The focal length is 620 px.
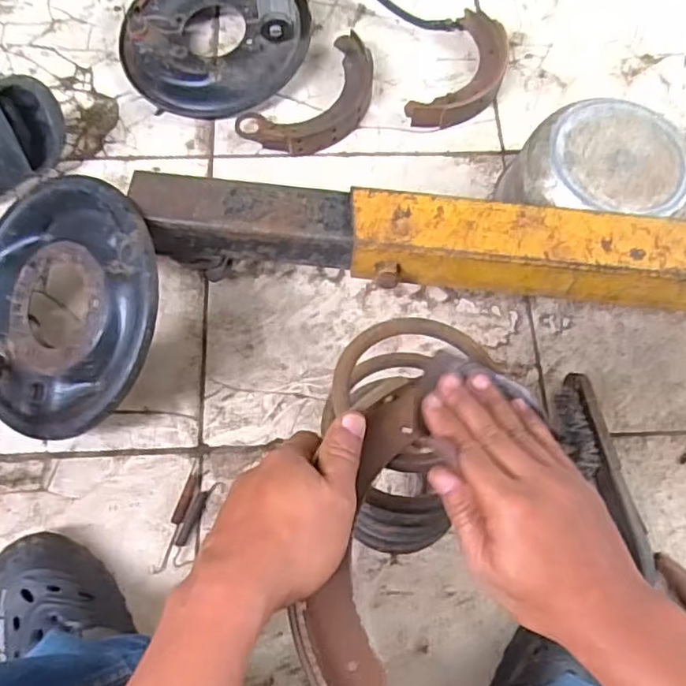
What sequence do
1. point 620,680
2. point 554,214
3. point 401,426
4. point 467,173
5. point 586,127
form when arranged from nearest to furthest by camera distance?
point 620,680
point 401,426
point 554,214
point 586,127
point 467,173

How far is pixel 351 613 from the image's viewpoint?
1.129ft

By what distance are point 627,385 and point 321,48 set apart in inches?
24.86

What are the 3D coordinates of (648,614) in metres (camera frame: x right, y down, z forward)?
(0.150, 0.134, 0.308)

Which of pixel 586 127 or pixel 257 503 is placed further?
pixel 586 127

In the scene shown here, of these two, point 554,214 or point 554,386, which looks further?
point 554,386

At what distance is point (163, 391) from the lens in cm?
73.1

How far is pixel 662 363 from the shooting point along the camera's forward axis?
2.516ft

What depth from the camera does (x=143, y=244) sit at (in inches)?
23.51

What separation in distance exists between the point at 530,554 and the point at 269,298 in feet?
1.682

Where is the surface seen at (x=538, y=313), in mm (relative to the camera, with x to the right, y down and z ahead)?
(245, -37, 782)

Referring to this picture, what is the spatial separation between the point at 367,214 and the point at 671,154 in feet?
1.229

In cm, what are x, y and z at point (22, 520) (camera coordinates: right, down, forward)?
(-34.6, 19.2, 67.4)

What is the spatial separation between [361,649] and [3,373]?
52.9 cm

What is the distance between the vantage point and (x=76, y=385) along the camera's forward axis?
2.151 ft

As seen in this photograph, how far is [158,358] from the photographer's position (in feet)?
2.425

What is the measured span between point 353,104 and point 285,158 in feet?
0.388

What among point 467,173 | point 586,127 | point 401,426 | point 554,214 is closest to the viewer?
point 401,426

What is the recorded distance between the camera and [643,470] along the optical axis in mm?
718

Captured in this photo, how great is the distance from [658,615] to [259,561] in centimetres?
19.6

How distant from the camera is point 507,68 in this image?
2.976ft

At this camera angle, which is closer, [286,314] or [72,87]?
[286,314]

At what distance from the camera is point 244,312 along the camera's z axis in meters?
0.761
